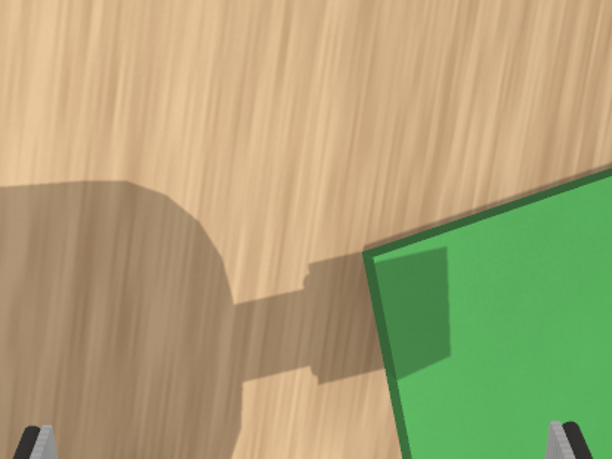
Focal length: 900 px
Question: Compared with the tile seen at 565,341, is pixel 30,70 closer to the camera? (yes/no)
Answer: yes

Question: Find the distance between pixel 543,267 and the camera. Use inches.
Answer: Roughly 8.1 inches.

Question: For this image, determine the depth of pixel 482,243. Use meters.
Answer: Maybe 0.198 meters.

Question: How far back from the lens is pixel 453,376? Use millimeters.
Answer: Looks like 202 millimeters.

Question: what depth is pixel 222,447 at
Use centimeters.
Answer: 18.9 centimeters from the camera.

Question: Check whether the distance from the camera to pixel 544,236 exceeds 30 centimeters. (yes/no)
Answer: no

